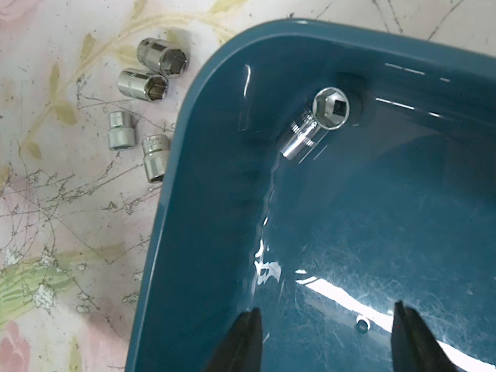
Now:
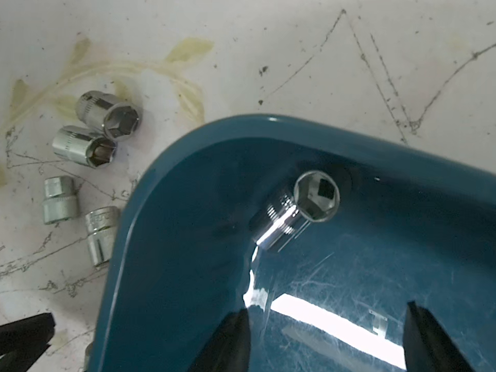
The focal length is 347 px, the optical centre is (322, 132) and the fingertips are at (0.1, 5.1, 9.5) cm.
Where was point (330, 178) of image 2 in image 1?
[343, 98]
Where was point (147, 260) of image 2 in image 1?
[195, 161]
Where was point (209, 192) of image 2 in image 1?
[244, 103]
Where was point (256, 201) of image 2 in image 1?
[281, 123]
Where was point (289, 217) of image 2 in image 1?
[310, 131]
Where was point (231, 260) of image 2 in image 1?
[260, 173]
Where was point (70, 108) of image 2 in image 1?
[130, 55]
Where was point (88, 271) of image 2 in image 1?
[142, 192]
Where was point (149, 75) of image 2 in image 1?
[195, 25]
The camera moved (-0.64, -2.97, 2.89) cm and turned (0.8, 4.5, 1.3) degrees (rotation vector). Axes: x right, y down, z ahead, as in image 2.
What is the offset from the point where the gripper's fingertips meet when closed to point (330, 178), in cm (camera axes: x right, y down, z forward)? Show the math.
In image 1: (343, 98)
Lens distortion: small
With the camera's turn undone = (343, 98) rotated by (-0.8, -4.5, -1.3) degrees = (315, 103)
Shift in y = 103 - 178 = -75 px
Pixels from centre = 103 - 132 = -29 px
Depth = (focal length × move down - pixels from centre × move ahead) / shift = (347 × (-2.97) - (-29) × 2.89) / (-75) = (-1030.59 - (-83.81)) / (-75) = -946.78 / (-75) = 12.6 cm
Right of the camera = (x - centre x) × depth / focal length = (330 - 322) × 12.6 / 347 = 0.3 cm
Down from the camera = (y - centre y) × depth / focal length = (178 - 132) × 12.6 / 347 = 1.7 cm
From the fingertips = (right, down, depth) - fingertips = (0.3, 1.7, 12.6) - (0.1, 5.1, 9.5) = (0.2, -3.4, 3.1) cm
Between the fingers? no
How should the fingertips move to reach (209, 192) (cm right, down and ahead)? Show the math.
In image 1: (244, 103)
Lens distortion: small
With the camera's turn undone = (244, 103) rotated by (-0.8, -4.5, -1.3) degrees = (214, 109)
Shift in y = 109 - 192 = -83 px
Pixels from centre = 109 - 132 = -23 px
Depth = (focal length × move down - pixels from centre × move ahead) / shift = (347 × (-2.97) - (-23) × 2.89) / (-83) = (-1030.59 - (-66.47)) / (-83) = -964.12 / (-83) = 11.6 cm
Right of the camera = (x - centre x) × depth / focal length = (209 - 322) × 11.6 / 347 = -3.8 cm
Down from the camera = (y - centre y) × depth / focal length = (192 - 132) × 11.6 / 347 = 2.0 cm
From the fingertips = (right, down, depth) - fingertips = (-3.8, 2.0, 11.6) - (0.1, 5.1, 9.5) = (-3.9, -3.1, 2.1) cm
Between the fingers? no
